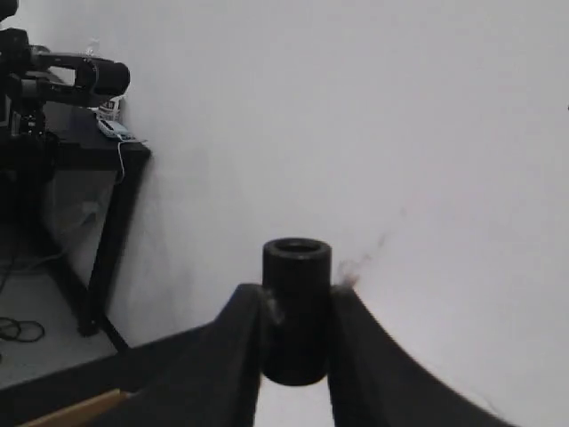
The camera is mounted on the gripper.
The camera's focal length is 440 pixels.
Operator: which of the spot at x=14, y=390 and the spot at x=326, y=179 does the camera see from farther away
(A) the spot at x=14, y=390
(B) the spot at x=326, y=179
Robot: B
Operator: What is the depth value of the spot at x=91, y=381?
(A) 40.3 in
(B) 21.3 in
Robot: B
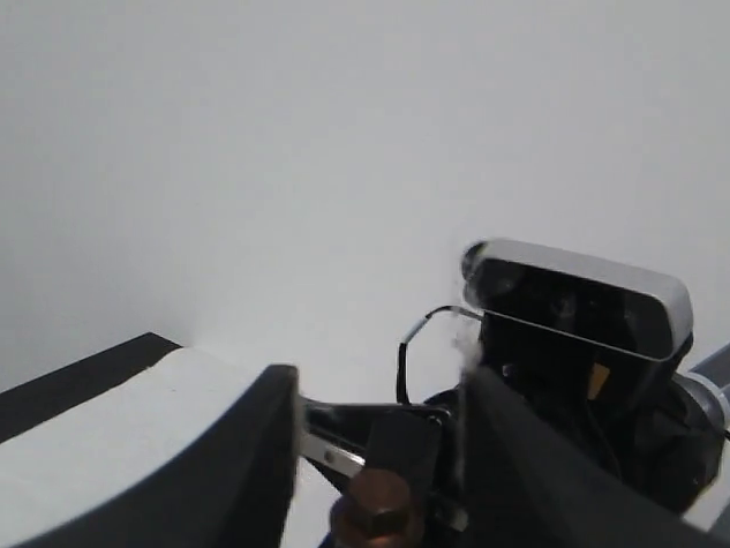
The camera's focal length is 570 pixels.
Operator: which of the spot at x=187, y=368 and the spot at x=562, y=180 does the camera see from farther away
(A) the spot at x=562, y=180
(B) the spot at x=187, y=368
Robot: B
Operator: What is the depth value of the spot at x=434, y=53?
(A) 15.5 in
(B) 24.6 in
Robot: B
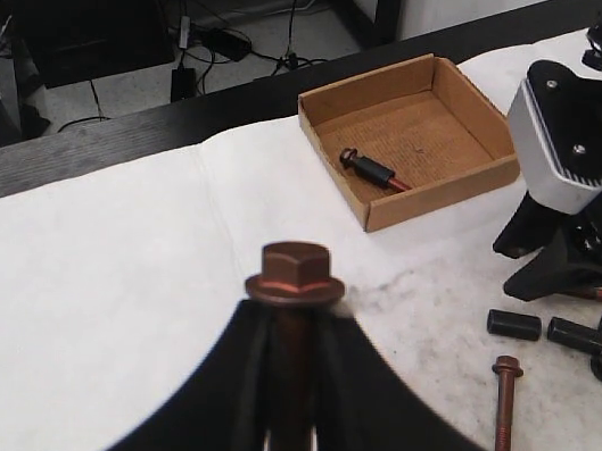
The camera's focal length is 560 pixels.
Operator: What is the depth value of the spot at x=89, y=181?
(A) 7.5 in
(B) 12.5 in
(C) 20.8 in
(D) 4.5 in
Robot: C
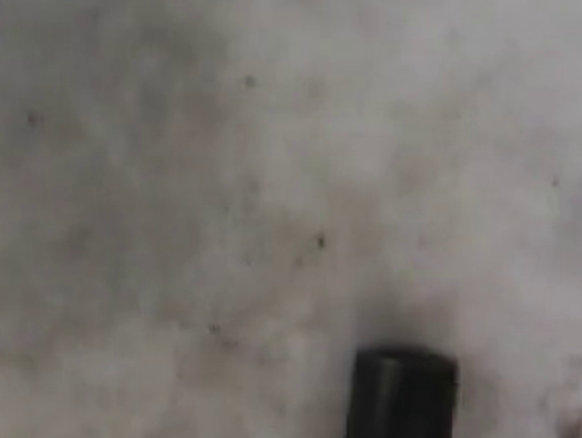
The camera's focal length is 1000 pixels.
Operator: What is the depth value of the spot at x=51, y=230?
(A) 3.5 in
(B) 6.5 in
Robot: B
